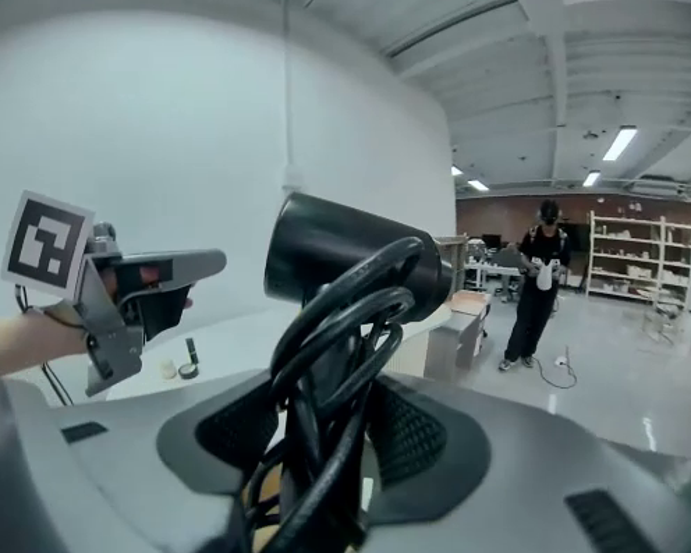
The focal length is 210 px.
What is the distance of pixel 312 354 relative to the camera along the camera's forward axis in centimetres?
8.3

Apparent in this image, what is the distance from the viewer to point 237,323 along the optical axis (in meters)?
0.731

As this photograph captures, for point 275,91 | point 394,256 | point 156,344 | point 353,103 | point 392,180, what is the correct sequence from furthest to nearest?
point 392,180, point 353,103, point 275,91, point 156,344, point 394,256

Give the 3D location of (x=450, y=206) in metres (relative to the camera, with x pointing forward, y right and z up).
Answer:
(2.104, 1.148, 0.734)

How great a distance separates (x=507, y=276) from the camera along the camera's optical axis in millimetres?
3927

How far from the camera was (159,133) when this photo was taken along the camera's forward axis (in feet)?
1.564

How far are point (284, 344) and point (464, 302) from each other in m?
2.106

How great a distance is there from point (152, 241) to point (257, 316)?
1.622 ft

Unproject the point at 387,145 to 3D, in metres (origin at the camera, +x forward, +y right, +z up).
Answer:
(1.296, 0.312, 0.897)

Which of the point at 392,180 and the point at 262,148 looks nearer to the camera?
the point at 262,148

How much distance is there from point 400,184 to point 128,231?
156.8cm

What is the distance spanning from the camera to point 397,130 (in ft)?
4.439

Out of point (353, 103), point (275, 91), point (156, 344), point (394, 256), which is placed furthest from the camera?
point (353, 103)

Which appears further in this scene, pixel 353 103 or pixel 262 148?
pixel 353 103

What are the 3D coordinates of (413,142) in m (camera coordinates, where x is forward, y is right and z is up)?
(1.507, 0.576, 1.079)

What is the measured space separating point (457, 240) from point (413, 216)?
2.374 feet

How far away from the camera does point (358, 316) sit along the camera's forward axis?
3.43 inches

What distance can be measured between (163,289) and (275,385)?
14.1 cm

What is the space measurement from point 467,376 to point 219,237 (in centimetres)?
231.8

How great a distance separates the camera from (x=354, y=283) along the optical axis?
8.5 cm

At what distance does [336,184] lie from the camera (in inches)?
41.21

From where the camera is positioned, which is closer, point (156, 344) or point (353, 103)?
point (156, 344)

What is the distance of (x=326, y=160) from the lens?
0.984 meters
